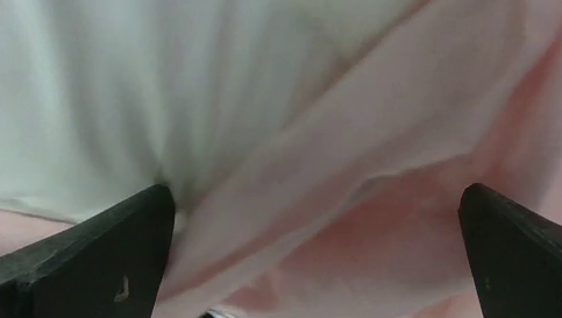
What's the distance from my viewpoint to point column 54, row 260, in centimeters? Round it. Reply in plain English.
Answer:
I'd estimate 9 cm.
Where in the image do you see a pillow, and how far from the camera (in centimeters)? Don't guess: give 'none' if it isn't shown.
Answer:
column 54, row 0, 14 cm
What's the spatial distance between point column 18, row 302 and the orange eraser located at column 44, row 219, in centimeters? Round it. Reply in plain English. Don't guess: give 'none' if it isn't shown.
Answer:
none
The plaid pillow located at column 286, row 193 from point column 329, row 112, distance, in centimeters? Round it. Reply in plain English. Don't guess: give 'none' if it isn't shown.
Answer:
none
